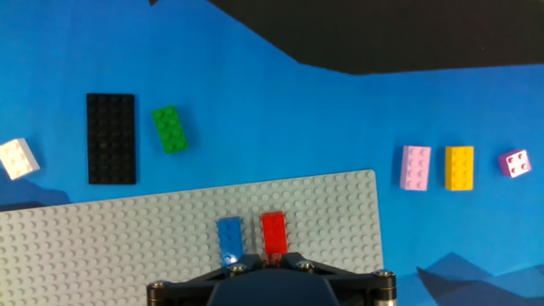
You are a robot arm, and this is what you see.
from the camera's view, the white block near (x=18, y=158) is, relative to the green block near (x=165, y=115), on the left.
The horizontal direction the blue block near (x=229, y=224) must move in the image to reach the white block near (x=18, y=158) is left.
Vertical direction in the photo, the white block near (x=18, y=158) to the blue block near (x=229, y=224): down.
Along the image's vertical axis, the green block near (x=165, y=115) is displaced from the blue block near (x=229, y=224) in this direction: up.
